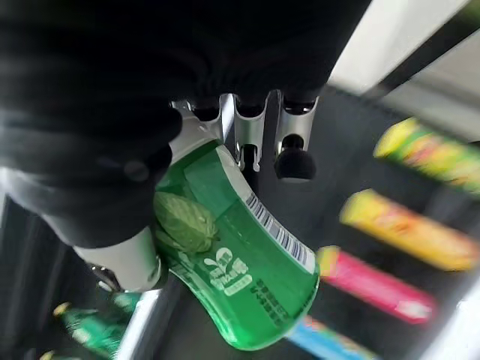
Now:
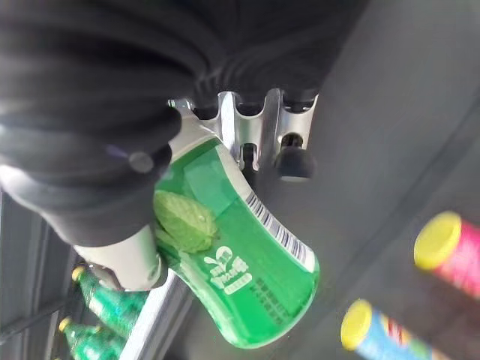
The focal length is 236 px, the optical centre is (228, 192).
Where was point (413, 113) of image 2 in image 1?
hidden
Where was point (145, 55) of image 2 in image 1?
on the gripper
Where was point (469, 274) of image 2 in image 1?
[334, 273]
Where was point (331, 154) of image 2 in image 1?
[259, 195]
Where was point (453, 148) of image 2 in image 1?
[332, 190]
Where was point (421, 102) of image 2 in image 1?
hidden
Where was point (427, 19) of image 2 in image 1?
hidden
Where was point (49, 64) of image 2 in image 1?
on the gripper
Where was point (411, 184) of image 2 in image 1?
[311, 215]
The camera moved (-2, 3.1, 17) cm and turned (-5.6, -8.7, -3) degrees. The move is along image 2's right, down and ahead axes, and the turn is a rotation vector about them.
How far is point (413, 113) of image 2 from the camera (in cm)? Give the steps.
In image 1: hidden, so can't triangulate
Depth by eye ≈ 42.5 cm
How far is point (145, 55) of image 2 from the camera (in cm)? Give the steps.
In image 1: it moves with the camera, so can't triangulate
Depth by eye ≈ 4.9 cm
